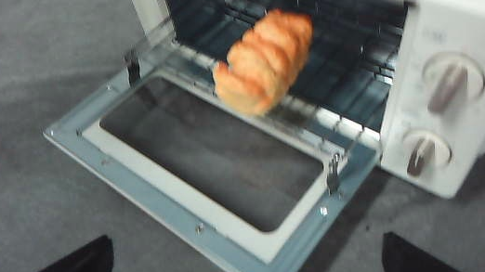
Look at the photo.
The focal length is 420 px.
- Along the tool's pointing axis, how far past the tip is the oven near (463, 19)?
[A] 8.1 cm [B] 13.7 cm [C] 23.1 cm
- [B] 13.7 cm
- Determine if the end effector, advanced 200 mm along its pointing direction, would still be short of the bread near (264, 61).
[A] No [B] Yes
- [B] Yes
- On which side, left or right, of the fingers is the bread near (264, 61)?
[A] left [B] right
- [B] right
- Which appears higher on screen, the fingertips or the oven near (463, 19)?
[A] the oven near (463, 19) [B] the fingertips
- [A] the oven near (463, 19)
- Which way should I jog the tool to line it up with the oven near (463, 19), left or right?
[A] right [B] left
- [A] right
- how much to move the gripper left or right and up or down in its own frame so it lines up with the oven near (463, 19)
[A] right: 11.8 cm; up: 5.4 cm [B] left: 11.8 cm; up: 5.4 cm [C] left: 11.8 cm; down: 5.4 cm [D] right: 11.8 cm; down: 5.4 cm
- [A] right: 11.8 cm; up: 5.4 cm
